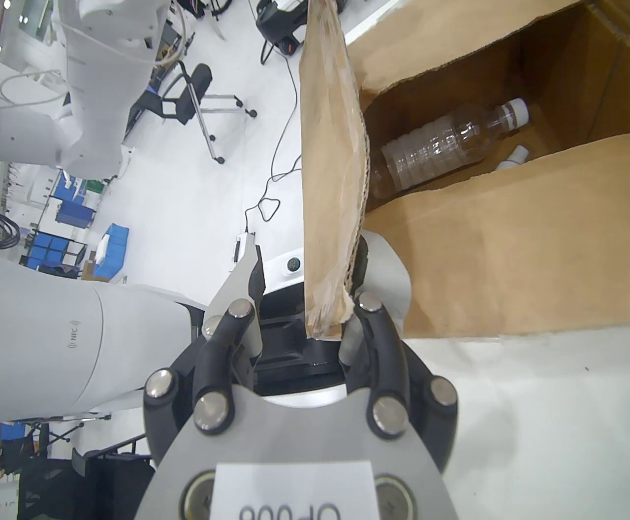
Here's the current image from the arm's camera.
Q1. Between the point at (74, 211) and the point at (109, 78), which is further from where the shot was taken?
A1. The point at (74, 211)

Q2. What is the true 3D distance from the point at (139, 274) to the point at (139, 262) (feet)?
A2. Around 0.5 feet

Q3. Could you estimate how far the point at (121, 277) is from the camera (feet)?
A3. Around 8.9 feet

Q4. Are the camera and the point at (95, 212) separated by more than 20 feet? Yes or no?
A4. No

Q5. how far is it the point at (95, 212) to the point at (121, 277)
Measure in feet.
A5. Around 8.0 feet

